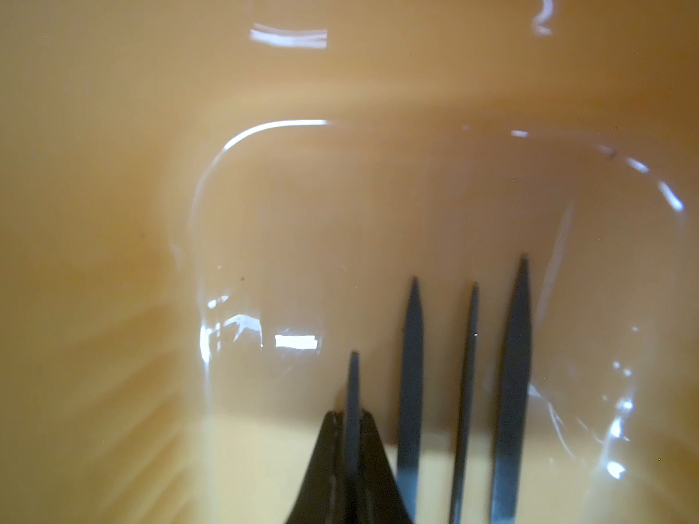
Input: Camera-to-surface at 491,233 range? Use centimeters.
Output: The depth of the surface at 491,233 is 8.0 centimetres.
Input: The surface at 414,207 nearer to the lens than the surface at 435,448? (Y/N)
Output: Y
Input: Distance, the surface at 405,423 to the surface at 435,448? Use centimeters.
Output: The surface at 435,448 lies at a distance from the surface at 405,423 of about 1.4 centimetres.
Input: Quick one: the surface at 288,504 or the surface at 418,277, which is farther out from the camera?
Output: Looking at the surface at 418,277 and the surface at 288,504, the one further back is the surface at 288,504.
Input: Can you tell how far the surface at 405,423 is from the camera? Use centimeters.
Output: The surface at 405,423 has a depth from the camera of 9.7 centimetres.
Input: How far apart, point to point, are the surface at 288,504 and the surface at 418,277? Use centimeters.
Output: Measured in 3D, the distance from the surface at 288,504 to the surface at 418,277 is 9.7 centimetres.
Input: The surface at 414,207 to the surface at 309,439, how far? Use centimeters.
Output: The surface at 309,439 lies at a distance from the surface at 414,207 of about 8.2 centimetres.
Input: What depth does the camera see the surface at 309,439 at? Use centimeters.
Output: Looking through the camera, the surface at 309,439 is about 10.3 centimetres away.
